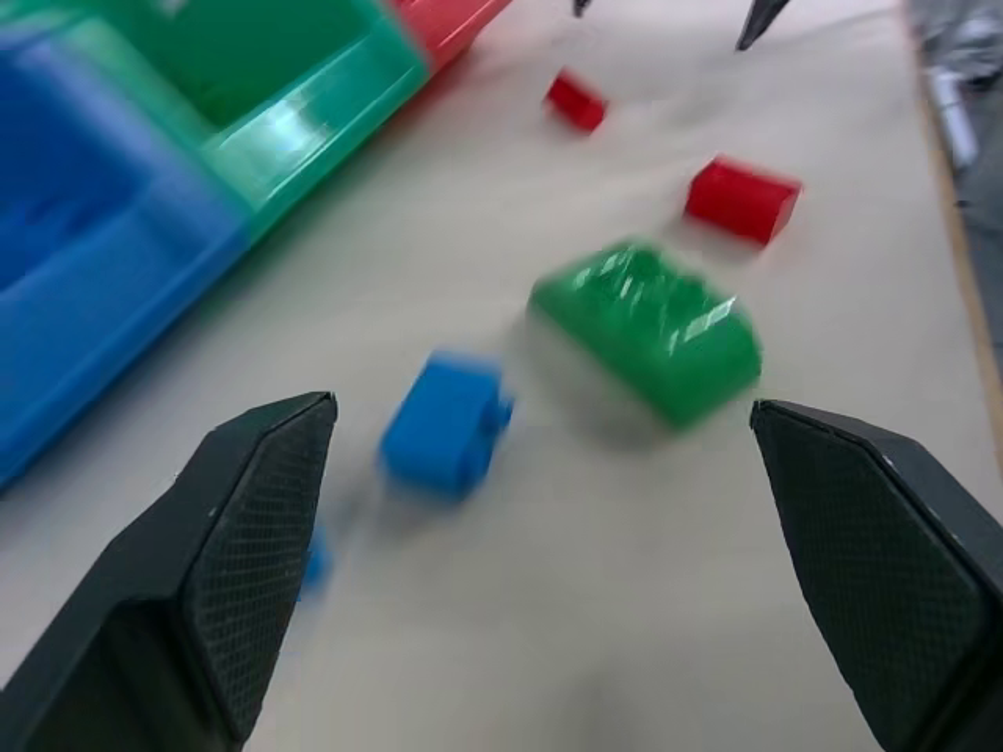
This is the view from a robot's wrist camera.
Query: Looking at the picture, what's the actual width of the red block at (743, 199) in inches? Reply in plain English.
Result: That'd be about 1.3 inches.
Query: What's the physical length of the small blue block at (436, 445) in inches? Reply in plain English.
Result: 1.4 inches, roughly.
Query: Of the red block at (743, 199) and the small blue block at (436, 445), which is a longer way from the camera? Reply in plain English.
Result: The more distant is the red block.
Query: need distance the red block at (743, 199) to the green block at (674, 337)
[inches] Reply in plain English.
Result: Approximately 3.1 inches.
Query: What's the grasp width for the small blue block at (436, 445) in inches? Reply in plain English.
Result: About 0.9 inches.
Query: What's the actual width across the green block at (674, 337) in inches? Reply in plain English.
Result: Close to 1.4 inches.
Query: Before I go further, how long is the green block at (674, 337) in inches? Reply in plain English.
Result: 2.3 inches end to end.
